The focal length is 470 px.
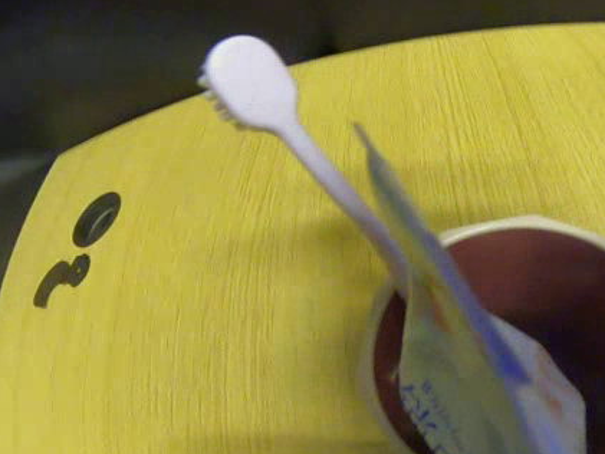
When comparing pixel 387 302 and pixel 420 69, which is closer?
pixel 387 302

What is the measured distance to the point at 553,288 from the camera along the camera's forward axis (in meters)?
0.111

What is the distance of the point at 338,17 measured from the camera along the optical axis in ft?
1.043

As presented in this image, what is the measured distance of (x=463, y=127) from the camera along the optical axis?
0.879ft

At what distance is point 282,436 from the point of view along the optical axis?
19.2 cm

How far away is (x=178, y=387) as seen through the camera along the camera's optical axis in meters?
0.230

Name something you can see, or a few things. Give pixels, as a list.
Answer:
- toothbrush (282, 124)

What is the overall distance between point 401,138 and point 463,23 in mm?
133

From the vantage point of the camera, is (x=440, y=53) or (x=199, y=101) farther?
(x=199, y=101)

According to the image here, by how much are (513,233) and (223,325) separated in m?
0.175

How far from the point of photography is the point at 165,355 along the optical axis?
0.245 m

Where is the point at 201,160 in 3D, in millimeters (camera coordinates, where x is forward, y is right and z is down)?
(339, -79, -55)

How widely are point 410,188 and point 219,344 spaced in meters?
0.140

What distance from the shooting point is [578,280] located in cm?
10.3

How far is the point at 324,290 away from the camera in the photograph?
229 mm

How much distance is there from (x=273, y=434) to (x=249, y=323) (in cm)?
6.4

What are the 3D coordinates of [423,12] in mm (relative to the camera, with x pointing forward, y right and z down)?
(307, 70, -183)

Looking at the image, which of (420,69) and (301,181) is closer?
(301,181)
